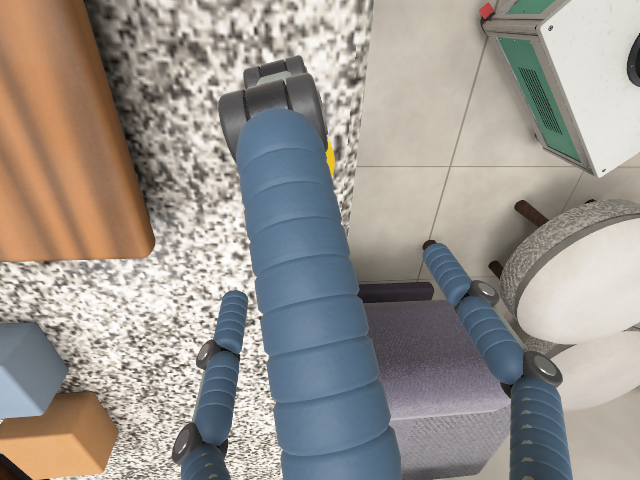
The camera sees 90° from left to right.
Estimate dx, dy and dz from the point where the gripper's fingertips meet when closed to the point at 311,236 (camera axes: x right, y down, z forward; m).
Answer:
(-0.002, 0.006, -0.130)

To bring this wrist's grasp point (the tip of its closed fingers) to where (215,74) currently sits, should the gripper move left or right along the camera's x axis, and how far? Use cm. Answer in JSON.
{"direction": "left", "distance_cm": 6.7}

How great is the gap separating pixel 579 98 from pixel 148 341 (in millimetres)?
1125

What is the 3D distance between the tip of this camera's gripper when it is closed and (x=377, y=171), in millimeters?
1145

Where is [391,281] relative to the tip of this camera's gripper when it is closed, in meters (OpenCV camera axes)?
(0.359, 0.216, 1.442)

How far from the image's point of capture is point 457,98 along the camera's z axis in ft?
3.733

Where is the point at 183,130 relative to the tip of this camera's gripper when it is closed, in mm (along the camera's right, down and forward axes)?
(-95, -69, 46)

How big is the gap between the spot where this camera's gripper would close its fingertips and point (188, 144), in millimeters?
123

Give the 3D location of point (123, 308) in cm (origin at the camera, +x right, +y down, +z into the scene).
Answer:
(-18.9, 6.6, 30.9)

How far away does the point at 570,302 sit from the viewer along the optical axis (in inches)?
46.20

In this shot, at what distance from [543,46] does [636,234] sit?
0.720 meters

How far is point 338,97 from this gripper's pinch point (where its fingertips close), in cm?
10.3

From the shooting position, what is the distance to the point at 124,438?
0.445 m

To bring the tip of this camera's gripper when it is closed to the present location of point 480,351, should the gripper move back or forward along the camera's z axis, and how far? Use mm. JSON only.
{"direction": "back", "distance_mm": 38}

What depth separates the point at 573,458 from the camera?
2.121 metres

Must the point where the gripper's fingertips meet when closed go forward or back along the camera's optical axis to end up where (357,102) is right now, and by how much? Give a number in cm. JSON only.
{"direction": "forward", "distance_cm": 5.6}

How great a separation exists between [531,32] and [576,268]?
77.0 centimetres

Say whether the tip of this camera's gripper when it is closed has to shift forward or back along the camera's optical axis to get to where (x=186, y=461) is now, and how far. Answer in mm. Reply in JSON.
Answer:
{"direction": "back", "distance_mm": 52}

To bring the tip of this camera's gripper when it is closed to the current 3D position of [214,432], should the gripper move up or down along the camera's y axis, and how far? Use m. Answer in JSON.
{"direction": "down", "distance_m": 0.086}

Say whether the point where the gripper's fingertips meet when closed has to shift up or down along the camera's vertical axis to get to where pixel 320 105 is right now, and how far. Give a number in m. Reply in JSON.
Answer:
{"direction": "up", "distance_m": 0.017}
